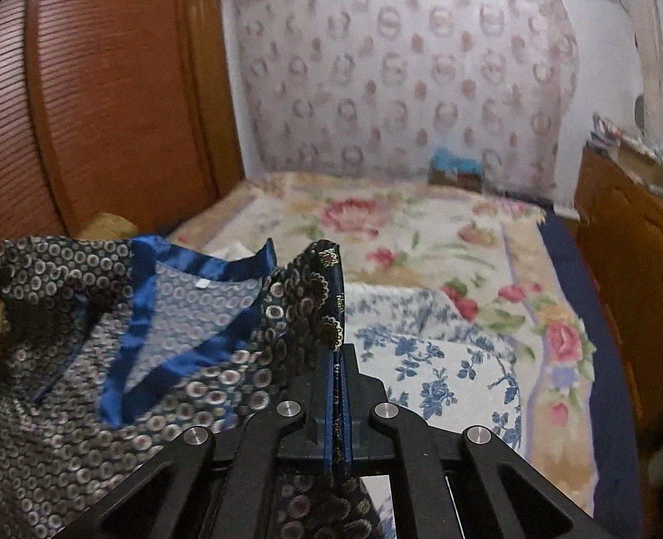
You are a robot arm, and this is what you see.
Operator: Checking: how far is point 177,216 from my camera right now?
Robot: 113.6 cm
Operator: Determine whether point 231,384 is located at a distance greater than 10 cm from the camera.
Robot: yes
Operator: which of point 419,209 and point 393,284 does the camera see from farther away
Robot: point 419,209
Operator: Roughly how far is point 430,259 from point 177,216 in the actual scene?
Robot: 101.0 cm
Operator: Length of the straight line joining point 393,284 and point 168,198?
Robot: 94.8 cm
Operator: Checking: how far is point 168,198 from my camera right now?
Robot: 107.1 cm
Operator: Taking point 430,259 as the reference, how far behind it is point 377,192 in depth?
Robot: 41.5 cm
